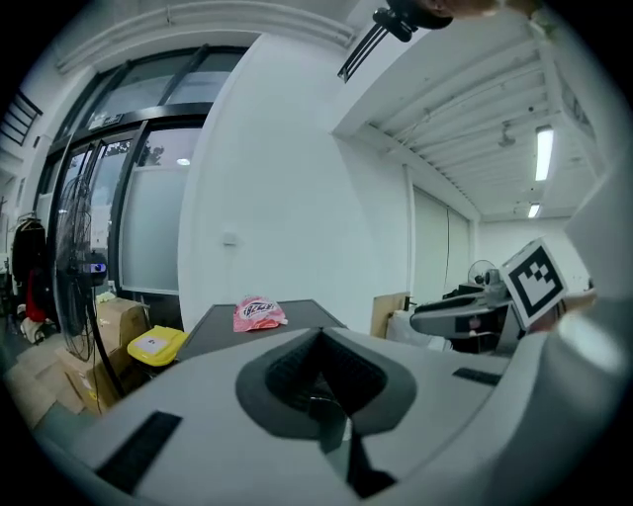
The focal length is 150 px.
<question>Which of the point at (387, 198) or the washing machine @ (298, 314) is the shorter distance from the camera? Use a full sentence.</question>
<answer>Of the washing machine @ (298, 314) and the point at (387, 198), the one nearer the lens is the washing machine @ (298, 314).</answer>
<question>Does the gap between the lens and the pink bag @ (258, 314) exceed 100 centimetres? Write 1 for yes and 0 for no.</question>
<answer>0</answer>
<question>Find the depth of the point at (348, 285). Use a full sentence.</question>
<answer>The camera sees the point at (348, 285) at a depth of 139 centimetres.</answer>
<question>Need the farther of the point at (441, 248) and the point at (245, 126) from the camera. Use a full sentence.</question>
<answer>Seen from the camera, of the point at (441, 248) and the point at (245, 126) the further one is the point at (441, 248).</answer>
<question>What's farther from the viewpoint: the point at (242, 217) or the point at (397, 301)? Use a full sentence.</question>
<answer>Of the two, the point at (242, 217) and the point at (397, 301), the farther is the point at (397, 301).</answer>
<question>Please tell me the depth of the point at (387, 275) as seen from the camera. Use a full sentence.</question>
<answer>In this image, the depth of the point at (387, 275) is roughly 158 centimetres.</answer>
